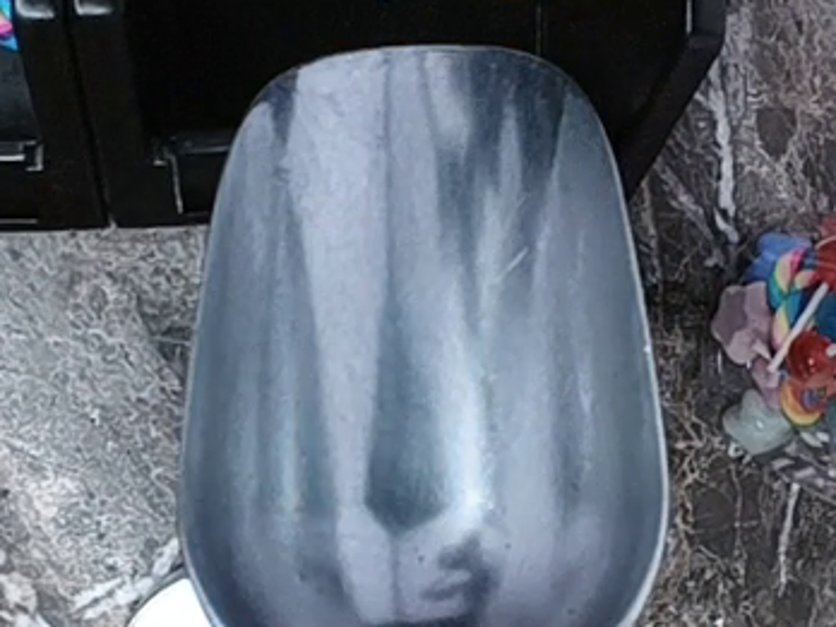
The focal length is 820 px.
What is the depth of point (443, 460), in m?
0.105
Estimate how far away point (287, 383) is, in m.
0.107
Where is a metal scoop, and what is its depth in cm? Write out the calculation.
Location: (426, 505)
Opposite edges: (183, 485), (666, 485)
Size in pixels = 666 - 183 = 483 px
Physical size ~ 5.7 cm
Distance from the camera = focal length * physical size / size in pixels = 820 * 5.7 / 483 = 9.7 cm
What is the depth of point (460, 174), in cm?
12.0
